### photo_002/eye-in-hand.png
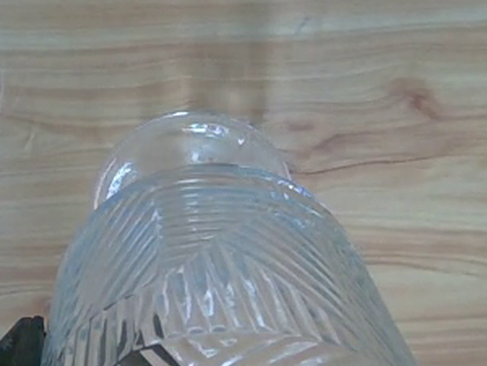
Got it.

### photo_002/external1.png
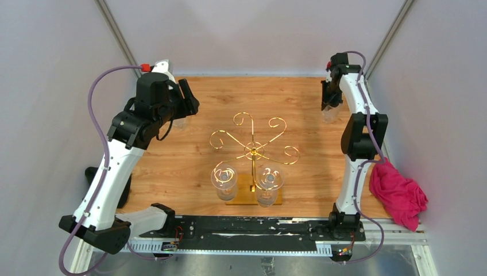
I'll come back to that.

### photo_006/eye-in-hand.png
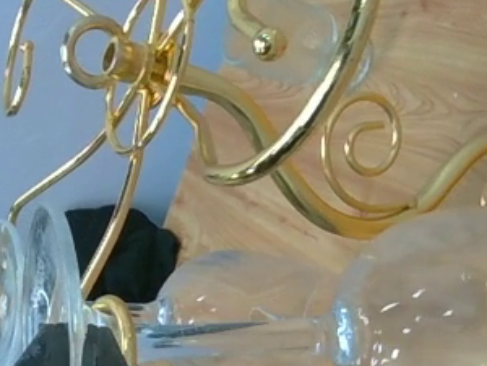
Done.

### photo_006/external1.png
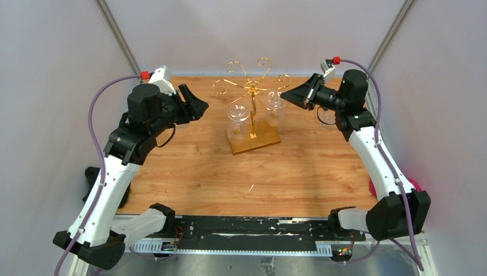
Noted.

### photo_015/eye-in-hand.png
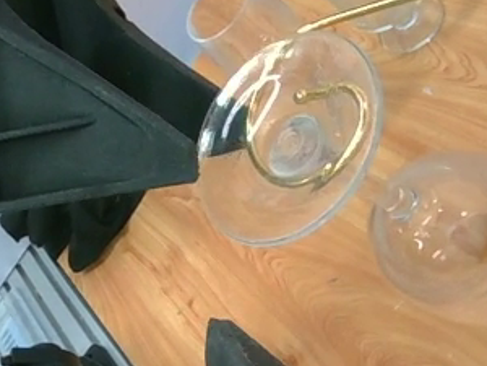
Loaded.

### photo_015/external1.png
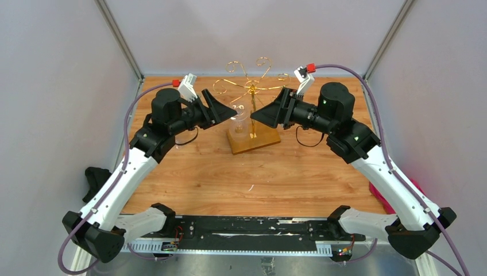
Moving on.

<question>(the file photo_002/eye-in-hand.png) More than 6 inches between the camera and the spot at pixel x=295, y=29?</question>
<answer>Yes</answer>
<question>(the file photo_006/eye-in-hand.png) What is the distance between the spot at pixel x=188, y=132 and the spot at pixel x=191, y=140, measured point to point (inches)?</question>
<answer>Approximately 0.4 inches</answer>
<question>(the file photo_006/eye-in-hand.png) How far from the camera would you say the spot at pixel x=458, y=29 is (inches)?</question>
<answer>Approximately 22.3 inches</answer>
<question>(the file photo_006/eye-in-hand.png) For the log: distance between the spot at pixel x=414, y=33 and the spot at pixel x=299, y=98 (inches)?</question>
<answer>Approximately 5.3 inches</answer>
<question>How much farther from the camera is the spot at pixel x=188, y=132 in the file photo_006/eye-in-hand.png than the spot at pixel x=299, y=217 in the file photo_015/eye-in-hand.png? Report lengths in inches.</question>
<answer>26.4 inches</answer>
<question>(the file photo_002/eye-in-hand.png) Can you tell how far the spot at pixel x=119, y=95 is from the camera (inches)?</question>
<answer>Approximately 8.4 inches</answer>
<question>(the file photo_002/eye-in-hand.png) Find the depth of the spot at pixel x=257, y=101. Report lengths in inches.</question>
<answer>Approximately 8.7 inches</answer>
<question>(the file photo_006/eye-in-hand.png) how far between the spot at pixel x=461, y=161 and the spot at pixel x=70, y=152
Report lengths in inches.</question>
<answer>Approximately 24.8 inches</answer>
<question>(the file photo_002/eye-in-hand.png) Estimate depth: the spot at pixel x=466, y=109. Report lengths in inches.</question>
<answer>Approximately 9.2 inches</answer>
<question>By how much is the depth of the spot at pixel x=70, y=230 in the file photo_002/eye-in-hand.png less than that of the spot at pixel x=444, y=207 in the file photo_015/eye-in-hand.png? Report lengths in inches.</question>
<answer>12.6 inches</answer>
